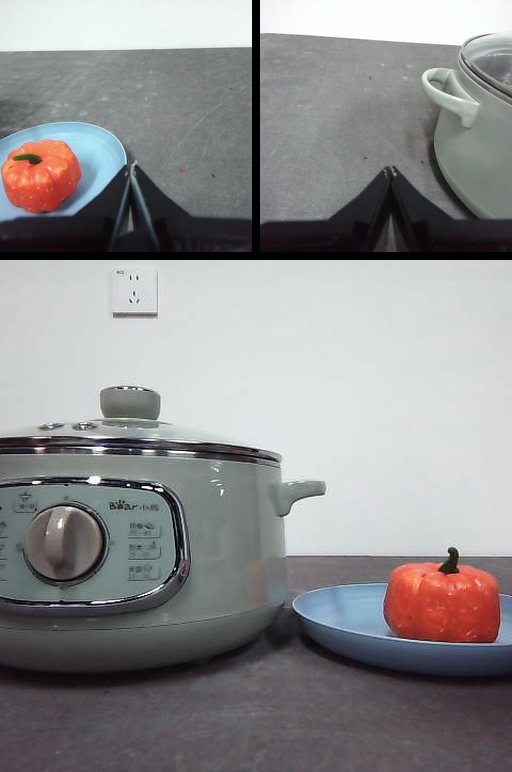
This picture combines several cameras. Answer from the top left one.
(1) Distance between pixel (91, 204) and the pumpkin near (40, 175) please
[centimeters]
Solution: ~16.4 centimeters
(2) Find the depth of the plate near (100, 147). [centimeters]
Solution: Approximately 33.6 centimeters.
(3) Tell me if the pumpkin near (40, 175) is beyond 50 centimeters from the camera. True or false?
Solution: false
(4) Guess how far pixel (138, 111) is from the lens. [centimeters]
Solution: Pixel (138, 111) sits about 42.4 centimeters away.
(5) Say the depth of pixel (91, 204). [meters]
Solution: I'd estimate 0.086 meters.
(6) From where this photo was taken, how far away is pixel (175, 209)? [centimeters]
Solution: 8.3 centimeters.
